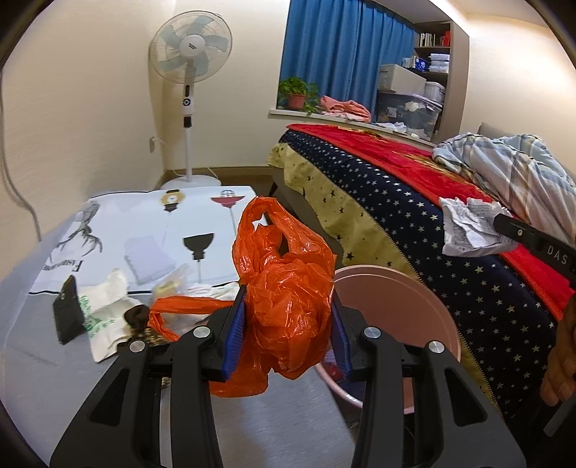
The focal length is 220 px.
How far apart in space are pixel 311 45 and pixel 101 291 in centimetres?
245.5

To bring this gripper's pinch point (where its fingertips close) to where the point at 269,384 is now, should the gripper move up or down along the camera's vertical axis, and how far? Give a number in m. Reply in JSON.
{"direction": "down", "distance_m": 0.112}

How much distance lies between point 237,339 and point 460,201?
23.1cm

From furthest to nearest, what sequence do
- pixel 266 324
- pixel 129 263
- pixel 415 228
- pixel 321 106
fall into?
pixel 321 106
pixel 415 228
pixel 129 263
pixel 266 324

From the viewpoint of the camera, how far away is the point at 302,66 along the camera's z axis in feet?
5.649

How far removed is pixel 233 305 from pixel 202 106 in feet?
4.922

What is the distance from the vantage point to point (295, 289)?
0.105m

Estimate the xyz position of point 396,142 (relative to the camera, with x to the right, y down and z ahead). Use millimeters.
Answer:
(615, -527, 1076)

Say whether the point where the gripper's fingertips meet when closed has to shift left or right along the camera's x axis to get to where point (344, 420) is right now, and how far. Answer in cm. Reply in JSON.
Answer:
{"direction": "right", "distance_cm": 5.5}

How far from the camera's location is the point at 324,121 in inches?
59.93

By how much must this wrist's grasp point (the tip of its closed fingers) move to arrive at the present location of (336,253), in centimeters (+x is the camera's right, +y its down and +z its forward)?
(13.4, 1.6, 47.3)

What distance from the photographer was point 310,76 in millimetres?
1789

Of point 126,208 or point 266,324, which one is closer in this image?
point 266,324

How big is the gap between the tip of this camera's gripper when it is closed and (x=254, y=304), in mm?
34

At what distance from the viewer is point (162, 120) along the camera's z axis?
3.783 feet

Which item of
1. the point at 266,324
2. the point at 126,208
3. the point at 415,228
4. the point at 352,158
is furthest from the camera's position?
the point at 352,158

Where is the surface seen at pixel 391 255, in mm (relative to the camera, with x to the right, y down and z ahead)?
(204, 40, 402)

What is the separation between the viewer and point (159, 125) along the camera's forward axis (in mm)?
1113

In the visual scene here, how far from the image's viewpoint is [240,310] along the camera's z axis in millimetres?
93

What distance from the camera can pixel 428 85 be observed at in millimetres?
1718

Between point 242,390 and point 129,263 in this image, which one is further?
point 129,263

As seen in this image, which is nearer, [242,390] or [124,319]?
[242,390]

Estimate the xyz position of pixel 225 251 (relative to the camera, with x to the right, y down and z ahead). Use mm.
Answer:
(-100, 26, 345)

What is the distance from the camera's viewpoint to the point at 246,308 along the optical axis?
0.102m

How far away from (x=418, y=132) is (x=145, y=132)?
2375 millimetres

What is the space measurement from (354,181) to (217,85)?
121.3 centimetres

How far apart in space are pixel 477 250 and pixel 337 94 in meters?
2.366
